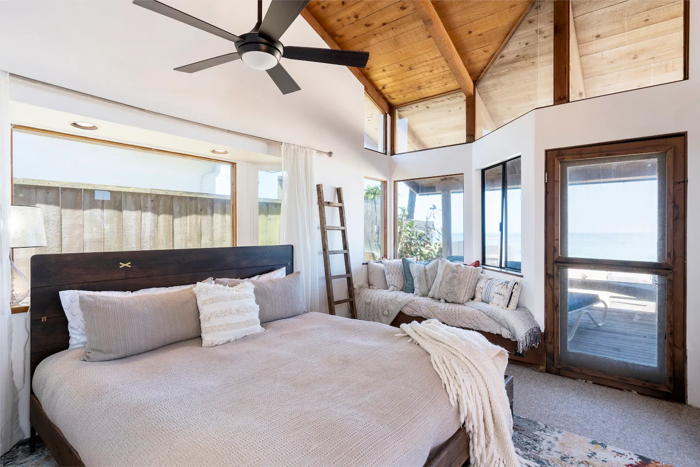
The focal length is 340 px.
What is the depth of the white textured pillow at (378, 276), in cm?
427.3
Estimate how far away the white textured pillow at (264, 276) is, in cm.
301.6
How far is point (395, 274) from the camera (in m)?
4.141
